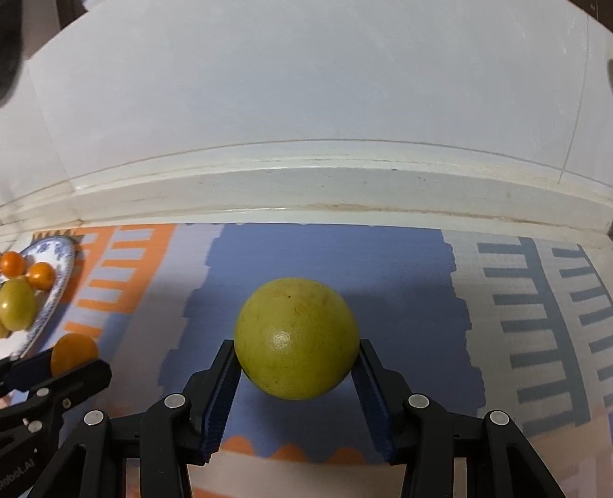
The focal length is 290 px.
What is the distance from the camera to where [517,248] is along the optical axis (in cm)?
20.4

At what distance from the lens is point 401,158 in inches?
9.03

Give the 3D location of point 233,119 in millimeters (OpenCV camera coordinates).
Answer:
(-62, -113, 226)

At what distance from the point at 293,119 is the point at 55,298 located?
266 mm

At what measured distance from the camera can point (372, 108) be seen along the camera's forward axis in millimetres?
209

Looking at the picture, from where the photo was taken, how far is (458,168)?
222mm

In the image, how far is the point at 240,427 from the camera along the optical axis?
0.416 feet

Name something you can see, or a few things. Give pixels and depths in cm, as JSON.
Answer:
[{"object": "large yellow-green fruit", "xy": [296, 337], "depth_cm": 8.6}]

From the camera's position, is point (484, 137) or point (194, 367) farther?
point (484, 137)

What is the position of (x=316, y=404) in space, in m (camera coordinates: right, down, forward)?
(0.006, 0.082, 0.136)

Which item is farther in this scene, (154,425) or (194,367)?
(194,367)

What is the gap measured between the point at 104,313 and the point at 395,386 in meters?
0.220

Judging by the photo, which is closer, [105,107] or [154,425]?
[154,425]

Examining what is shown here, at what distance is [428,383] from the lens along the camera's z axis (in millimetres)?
138

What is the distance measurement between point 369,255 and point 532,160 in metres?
0.200

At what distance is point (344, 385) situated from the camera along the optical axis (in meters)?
0.143

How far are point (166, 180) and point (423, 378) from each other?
273mm

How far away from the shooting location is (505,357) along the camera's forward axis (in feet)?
0.459
